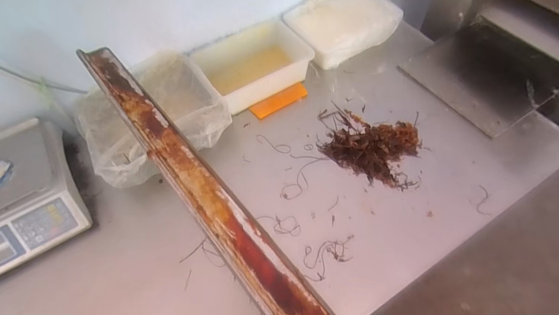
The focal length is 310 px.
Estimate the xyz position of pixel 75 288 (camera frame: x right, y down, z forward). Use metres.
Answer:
(-0.448, 0.287, 0.684)

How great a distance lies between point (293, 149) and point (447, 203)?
1.304 ft

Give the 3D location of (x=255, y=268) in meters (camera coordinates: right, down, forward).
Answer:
(-0.023, 0.106, 0.297)

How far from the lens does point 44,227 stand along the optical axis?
2.335 feet

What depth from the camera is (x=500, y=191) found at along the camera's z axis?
74.7 centimetres

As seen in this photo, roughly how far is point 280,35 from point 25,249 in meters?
0.889

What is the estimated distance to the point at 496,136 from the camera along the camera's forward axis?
2.719 feet

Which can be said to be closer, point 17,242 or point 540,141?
point 17,242

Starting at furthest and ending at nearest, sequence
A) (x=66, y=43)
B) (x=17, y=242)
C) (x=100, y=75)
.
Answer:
(x=66, y=43), (x=17, y=242), (x=100, y=75)

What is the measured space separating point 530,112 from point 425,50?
34.8 centimetres

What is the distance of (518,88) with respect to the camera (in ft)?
2.995

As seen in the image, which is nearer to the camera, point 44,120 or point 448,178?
point 448,178

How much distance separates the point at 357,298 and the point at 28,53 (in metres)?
0.928

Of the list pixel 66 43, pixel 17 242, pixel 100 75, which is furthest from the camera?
pixel 66 43

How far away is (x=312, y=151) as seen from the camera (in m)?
0.835

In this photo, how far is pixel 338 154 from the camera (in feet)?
2.683

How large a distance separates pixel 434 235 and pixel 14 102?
1295 mm

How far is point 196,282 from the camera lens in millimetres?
681

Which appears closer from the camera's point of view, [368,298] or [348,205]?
[368,298]

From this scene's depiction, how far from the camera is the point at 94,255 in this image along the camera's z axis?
72.1cm

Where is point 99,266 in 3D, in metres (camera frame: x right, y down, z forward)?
(-0.408, 0.248, 0.708)

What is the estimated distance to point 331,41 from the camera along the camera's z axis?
91.2 centimetres

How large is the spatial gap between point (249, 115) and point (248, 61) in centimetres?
21.7
